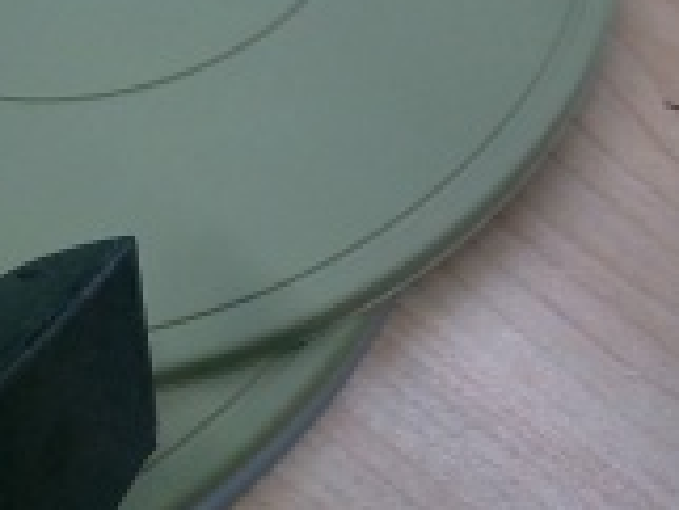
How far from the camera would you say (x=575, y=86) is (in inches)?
4.93

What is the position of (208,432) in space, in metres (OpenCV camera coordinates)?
(-0.015, 0.021, 0.113)

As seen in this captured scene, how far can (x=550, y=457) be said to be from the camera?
0.379ft

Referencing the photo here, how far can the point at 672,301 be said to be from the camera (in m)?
0.12

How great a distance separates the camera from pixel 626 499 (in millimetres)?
112

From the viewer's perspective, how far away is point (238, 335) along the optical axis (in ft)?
0.38

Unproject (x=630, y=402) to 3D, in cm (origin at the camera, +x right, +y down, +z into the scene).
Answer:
(3.8, 1.9, 11.7)

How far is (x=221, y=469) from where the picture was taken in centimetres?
11.3

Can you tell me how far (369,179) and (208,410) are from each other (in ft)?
0.12

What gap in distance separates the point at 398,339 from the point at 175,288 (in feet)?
0.10

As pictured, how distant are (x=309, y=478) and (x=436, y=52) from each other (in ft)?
0.20

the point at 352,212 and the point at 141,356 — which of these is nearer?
the point at 141,356

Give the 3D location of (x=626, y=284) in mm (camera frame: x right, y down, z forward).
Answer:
(40, 4, 124)

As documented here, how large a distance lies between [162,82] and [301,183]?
2.5 cm

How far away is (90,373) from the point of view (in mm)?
79

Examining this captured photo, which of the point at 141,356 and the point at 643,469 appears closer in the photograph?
the point at 141,356

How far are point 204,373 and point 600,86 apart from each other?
0.07 meters

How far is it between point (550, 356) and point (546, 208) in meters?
0.02

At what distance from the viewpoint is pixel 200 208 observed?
12.2 cm

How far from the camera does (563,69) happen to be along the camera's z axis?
0.13 metres
